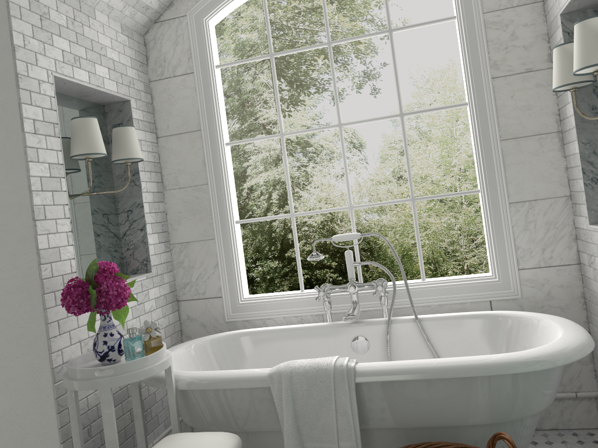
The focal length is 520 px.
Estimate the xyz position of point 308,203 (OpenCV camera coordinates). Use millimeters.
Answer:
(158, 17, 8491)

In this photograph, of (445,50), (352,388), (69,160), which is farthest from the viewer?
(445,50)

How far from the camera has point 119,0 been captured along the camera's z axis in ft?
10.2

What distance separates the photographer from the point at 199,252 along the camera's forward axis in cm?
344

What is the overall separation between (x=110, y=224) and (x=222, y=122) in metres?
0.96

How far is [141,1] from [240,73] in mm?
5563

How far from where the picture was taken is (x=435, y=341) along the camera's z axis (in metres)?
2.80

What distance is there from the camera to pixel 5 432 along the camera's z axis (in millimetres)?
2378

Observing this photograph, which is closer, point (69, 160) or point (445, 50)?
point (69, 160)

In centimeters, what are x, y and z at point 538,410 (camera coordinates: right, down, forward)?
(98, 85, 212)

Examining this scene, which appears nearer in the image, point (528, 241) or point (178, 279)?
point (528, 241)

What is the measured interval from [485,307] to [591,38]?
1587 mm

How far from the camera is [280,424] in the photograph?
7.43ft

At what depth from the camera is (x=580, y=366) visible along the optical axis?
291 centimetres

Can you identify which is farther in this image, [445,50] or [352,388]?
[445,50]

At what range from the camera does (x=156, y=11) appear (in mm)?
3432

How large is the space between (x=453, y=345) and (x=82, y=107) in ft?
8.25

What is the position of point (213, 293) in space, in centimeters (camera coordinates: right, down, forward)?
(-57, 60, 342)

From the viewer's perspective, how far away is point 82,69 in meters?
2.82

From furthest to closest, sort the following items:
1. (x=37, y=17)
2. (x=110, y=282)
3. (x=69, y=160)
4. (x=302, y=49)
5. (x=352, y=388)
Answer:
(x=302, y=49)
(x=69, y=160)
(x=37, y=17)
(x=110, y=282)
(x=352, y=388)

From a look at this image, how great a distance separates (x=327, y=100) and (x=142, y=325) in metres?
6.01

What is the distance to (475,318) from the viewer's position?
2.76m

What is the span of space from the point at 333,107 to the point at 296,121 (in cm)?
66
